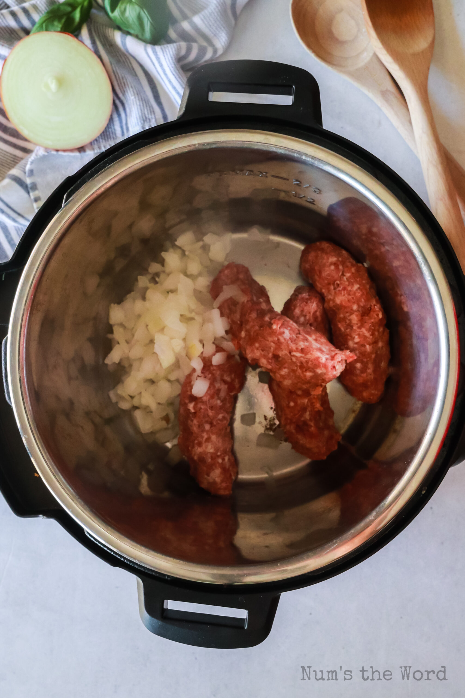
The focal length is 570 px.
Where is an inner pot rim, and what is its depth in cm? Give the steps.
Position in the image: (443, 328)
Edge pixels: (209, 579), (268, 132)
Size in the image = √((268 − 209)² + (579 − 132)²) = 451 px
Physical size ≈ 21.9 cm
Distance = focal length × physical size ÷ size in the image = 570 × 21.9 ÷ 451 = 27.7 cm
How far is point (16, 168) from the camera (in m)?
0.37
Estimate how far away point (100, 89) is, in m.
0.35
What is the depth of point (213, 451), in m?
0.35
